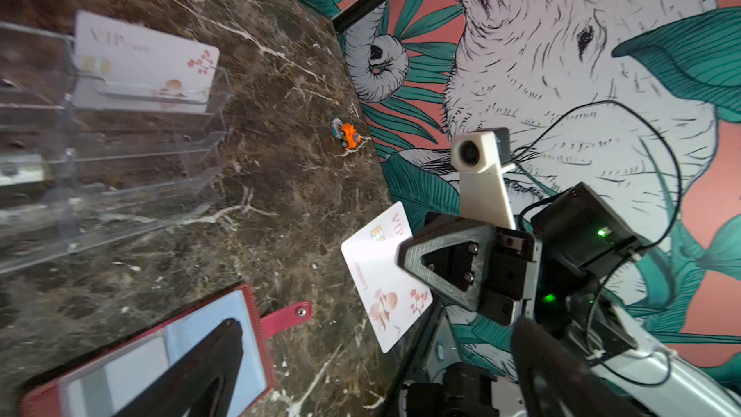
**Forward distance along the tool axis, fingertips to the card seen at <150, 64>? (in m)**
0.144 m

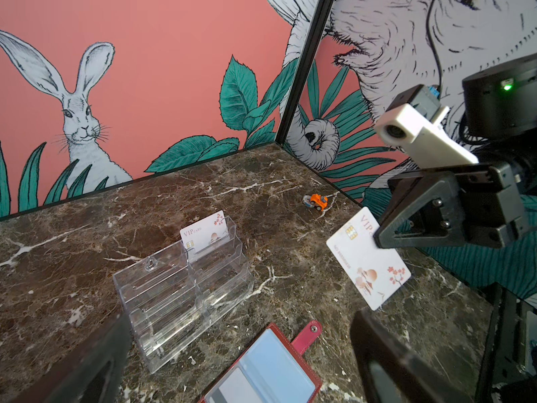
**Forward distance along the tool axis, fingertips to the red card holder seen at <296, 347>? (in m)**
0.161 m

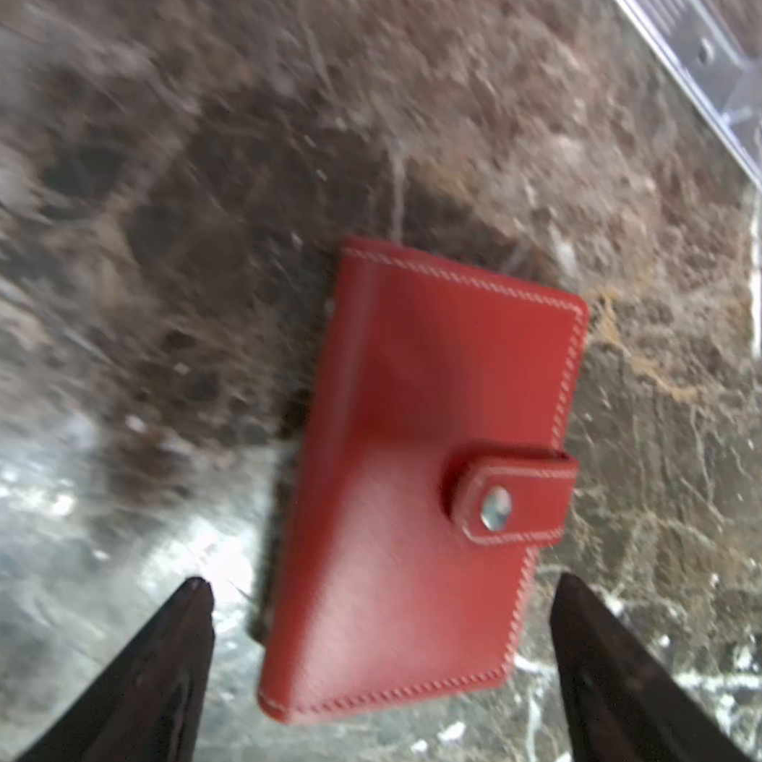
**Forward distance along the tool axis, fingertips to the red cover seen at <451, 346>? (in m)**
0.036 m

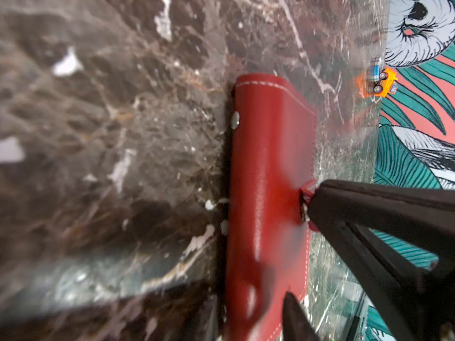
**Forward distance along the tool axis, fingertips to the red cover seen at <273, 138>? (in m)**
0.027 m

